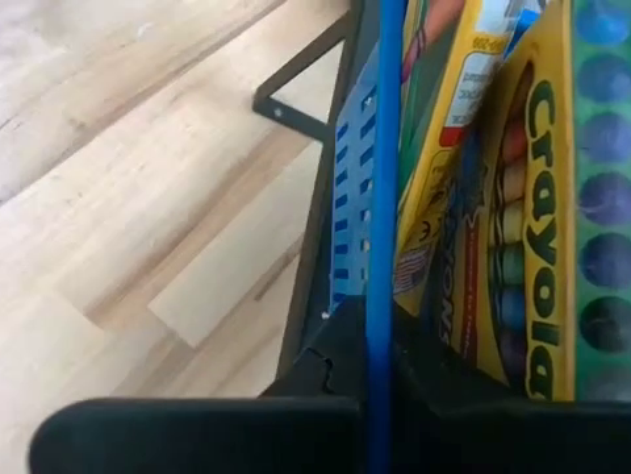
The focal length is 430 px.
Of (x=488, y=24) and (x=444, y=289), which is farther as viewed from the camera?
(x=444, y=289)

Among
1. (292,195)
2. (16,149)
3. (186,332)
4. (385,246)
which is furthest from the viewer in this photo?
(292,195)

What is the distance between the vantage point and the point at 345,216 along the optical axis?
0.458 ft

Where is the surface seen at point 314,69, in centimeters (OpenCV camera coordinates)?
(0.0, -13.6, 34.7)

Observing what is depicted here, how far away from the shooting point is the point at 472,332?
0.080m

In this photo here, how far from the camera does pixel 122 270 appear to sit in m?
0.263

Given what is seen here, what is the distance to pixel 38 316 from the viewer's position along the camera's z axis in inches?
9.42

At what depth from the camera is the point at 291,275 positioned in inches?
12.73

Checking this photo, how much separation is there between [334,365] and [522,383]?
0.029 meters

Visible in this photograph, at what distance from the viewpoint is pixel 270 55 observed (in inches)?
12.84

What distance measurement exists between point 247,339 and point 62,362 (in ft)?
0.366

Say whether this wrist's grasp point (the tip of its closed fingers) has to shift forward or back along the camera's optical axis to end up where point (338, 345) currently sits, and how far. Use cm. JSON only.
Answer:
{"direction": "back", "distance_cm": 3.3}

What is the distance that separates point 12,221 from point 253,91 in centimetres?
17.4

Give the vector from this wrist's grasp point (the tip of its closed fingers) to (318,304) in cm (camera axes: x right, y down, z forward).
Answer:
(-1.3, 0.8, 6.3)

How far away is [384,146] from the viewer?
0.085 m

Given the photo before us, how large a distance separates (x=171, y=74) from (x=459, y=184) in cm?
25.1

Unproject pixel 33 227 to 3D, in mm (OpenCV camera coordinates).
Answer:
(-156, -5, 241)

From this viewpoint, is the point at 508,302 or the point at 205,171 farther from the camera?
the point at 205,171

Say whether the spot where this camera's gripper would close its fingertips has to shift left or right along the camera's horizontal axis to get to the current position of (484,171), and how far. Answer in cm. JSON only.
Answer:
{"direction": "right", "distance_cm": 1.8}

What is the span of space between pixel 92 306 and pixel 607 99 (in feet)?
0.873

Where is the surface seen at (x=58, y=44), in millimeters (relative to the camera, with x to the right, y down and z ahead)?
(-150, -112, 253)

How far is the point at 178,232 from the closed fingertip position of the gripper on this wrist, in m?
0.203

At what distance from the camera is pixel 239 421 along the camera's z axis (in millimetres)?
34

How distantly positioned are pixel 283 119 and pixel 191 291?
0.144m

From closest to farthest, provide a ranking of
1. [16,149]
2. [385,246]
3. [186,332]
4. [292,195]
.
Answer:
1. [385,246]
2. [16,149]
3. [186,332]
4. [292,195]

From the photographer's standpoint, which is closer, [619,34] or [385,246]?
[619,34]

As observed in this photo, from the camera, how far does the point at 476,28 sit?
7.1 cm
